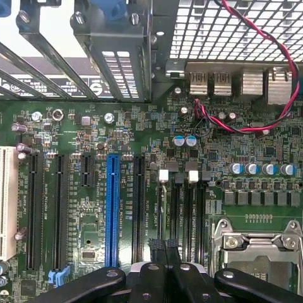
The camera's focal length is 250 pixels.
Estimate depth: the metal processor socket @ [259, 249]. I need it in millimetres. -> 191 mm
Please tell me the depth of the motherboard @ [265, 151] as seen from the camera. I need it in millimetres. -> 201 mm
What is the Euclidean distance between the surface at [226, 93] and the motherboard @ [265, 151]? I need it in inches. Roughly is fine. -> 2 in
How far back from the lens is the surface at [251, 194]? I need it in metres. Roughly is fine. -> 0.20 m
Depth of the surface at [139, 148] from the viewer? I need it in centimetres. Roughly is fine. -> 20 cm
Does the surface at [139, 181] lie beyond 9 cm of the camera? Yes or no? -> yes
